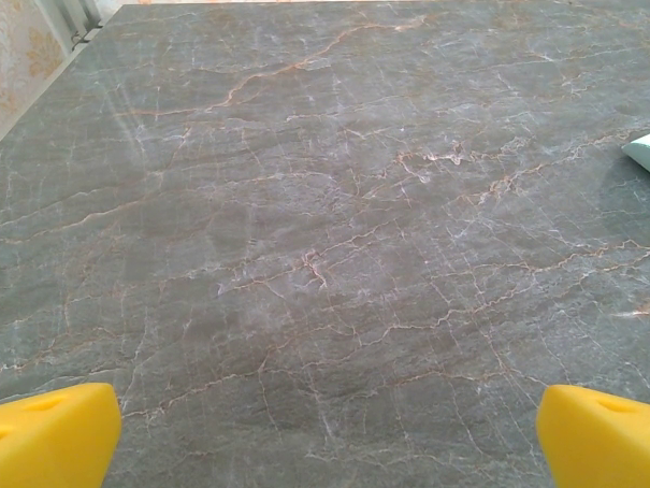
Is the spot at (330,109) less than 16 centimetres out from the lens? No
Which of the spot at (447,333) and the spot at (26,478) is the camera farther from? spot at (447,333)
Which of the spot at (206,311) and the spot at (441,383) is the camera farther from? spot at (206,311)
quick q: the spot at (162,275) farther from cam than the spot at (55,185)? No
Any idea how far the spot at (162,275) is from the spot at (206,311) in centimetres? 3.3
Could you tell me how far apart the spot at (26,478) and the spot at (55,185) really are in centimetres? 23.0
